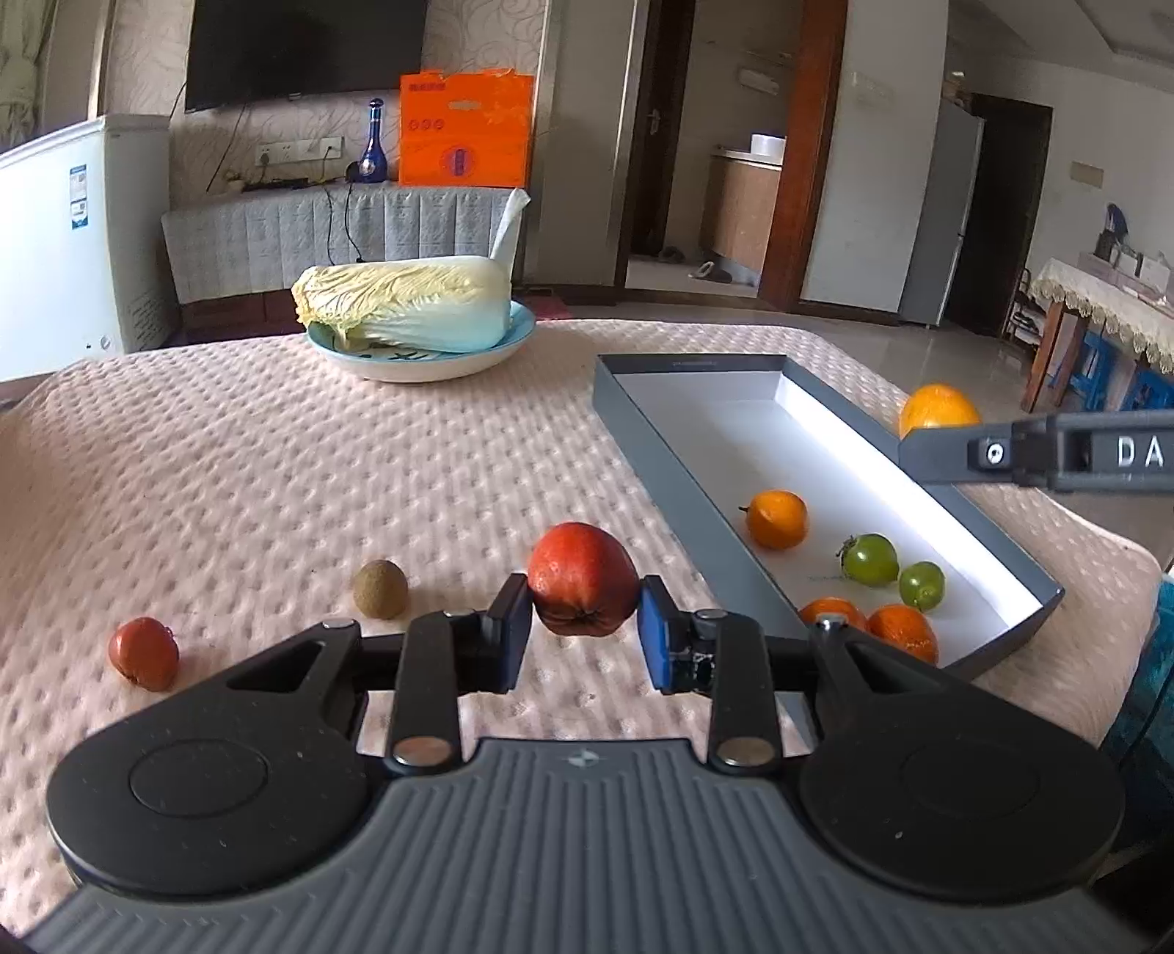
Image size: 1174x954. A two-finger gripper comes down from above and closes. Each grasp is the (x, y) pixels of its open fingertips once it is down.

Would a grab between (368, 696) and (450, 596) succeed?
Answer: No

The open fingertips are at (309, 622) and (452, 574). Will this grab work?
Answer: Yes

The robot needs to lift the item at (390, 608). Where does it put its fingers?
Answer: [[324, 631], [435, 569]]

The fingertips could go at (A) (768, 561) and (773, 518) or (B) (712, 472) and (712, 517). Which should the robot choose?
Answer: A

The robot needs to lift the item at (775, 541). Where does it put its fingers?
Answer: [[721, 525], [818, 545]]

